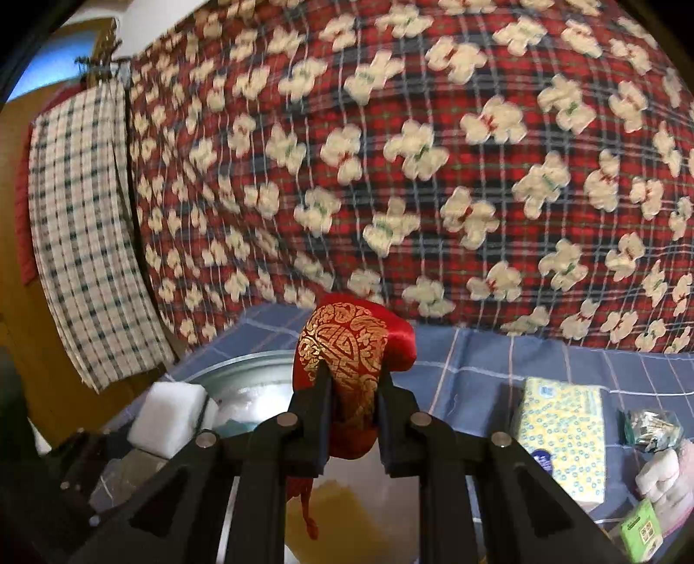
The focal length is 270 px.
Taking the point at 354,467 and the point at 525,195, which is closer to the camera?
the point at 354,467

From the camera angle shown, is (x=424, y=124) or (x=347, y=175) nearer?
(x=424, y=124)

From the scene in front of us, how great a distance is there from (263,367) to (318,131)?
0.310m

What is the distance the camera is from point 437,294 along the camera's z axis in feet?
1.195

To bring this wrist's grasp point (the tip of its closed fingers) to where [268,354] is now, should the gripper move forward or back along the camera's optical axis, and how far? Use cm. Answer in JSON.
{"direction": "forward", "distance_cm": 15.3}

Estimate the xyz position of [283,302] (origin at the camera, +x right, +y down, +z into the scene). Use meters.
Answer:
(-0.136, 0.007, 0.536)

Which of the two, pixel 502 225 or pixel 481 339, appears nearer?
pixel 502 225

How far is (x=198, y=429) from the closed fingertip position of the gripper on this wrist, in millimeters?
109

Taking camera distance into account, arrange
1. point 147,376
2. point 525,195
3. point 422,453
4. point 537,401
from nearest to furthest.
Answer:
1. point 422,453
2. point 537,401
3. point 525,195
4. point 147,376

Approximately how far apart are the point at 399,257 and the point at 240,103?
367 millimetres

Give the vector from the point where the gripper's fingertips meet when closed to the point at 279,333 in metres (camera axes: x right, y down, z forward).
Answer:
(-0.119, 0.021, 0.299)

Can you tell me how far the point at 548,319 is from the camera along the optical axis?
0.310 metres

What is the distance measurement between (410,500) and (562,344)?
0.318 meters

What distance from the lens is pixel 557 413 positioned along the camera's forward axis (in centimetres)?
16.1

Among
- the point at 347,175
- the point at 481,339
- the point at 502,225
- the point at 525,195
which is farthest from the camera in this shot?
the point at 481,339

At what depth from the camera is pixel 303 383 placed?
12.2cm

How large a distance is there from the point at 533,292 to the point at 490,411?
0.174 metres

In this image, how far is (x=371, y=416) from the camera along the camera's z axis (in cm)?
9.7

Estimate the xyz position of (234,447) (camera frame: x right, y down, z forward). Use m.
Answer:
(-0.036, 0.046, 0.068)

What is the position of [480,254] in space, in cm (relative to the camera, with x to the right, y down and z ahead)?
(16.6, -5.6, 30.7)

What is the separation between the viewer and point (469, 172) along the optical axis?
26.1cm

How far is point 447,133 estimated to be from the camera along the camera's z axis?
0.816 feet

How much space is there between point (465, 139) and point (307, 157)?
0.212m

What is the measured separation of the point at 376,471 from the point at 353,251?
0.286m

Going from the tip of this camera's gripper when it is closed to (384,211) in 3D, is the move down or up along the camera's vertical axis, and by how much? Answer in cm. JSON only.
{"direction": "up", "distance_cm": 14.9}

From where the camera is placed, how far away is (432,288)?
14.25 inches

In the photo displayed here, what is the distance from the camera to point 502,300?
0.327 meters
